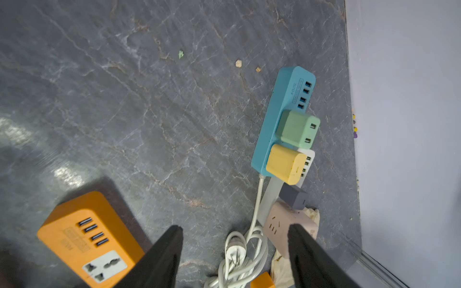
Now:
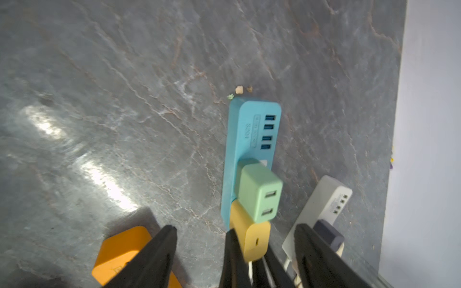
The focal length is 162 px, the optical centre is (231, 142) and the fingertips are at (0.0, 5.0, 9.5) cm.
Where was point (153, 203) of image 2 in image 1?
[107, 166]
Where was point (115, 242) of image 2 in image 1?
[66, 206]
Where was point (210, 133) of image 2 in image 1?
[161, 91]
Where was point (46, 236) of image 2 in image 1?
out of view
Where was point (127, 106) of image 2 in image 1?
[66, 58]
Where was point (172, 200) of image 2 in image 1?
[128, 163]
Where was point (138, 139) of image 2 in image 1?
[82, 94]
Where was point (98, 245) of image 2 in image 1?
[49, 212]
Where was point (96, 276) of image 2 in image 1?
[42, 238]
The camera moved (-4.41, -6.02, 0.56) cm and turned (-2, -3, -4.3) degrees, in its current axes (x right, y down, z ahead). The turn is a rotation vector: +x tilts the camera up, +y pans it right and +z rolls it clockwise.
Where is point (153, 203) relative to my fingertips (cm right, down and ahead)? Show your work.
In image 1: (107, 166)
Lens distortion: small
Without the rotation = (107, 166) rotated by (2, 3, 4.3) degrees = (119, 151)
Parallax in y = 151 − 203 = -52 px
Pixels from centre = 151 − 142 = 9 px
Depth = (focal length × move down − pixels from centre × move ahead) / parallax = (162 × (-6.02) − 9 × 0.56) / (-52) = (-975.24 − 5.04) / (-52) = -980.28 / (-52) = 18.9 cm
Right of the camera ≈ -9.2 cm
Down from the camera ≈ 6.7 cm
From the fingertips = (right, down, depth) − fingertips = (-9.2, 6.7, 18.9) − (0.0, 5.0, 9.5) = (-9.2, 1.7, 9.4) cm
Would the fingertips close on that exact spot? no
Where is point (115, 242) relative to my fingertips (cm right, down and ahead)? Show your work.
In image 1: (66, 206)
Lens distortion: small
Without the rotation = (66, 206) rotated by (2, 3, 4.3) degrees = (80, 185)
Parallax in y = 185 − 242 = -57 px
Pixels from centre = 185 − 142 = 43 px
Depth = (focal length × move down − pixels from centre × move ahead) / parallax = (162 × (-6.02) − 43 × 0.56) / (-57) = (-975.24 − 24.08) / (-57) = -999.32 / (-57) = 17.5 cm
Right of the camera ≈ -12.6 cm
Down from the camera ≈ 10.2 cm
From the fingertips = (right, down, depth) − fingertips = (-12.6, 10.2, 17.5) − (0.0, 5.0, 9.5) = (-12.6, 5.2, 8.0) cm
Would the fingertips close on that exact spot? no
